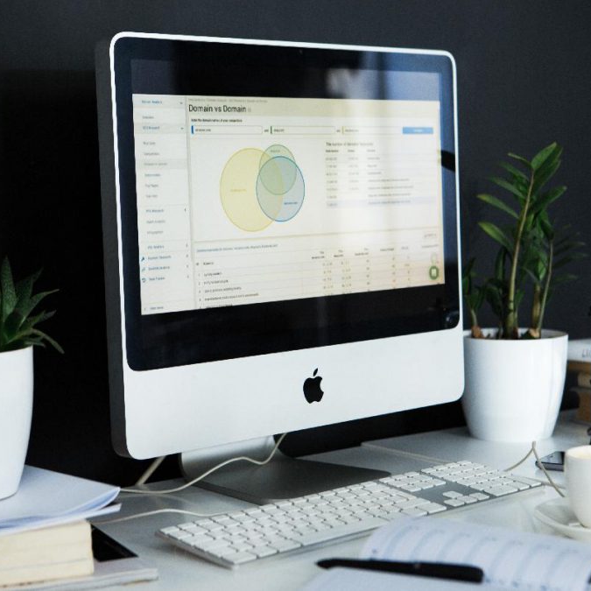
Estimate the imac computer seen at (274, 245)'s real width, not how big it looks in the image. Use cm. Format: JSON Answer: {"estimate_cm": 45.9}
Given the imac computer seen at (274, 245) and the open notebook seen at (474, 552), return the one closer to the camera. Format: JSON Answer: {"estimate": "open notebook"}
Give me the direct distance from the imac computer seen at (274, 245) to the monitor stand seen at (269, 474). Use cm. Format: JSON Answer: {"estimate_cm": 24.8}
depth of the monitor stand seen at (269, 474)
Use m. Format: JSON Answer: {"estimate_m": 1.688}
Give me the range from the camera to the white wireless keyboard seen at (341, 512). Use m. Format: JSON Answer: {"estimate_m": 1.489}
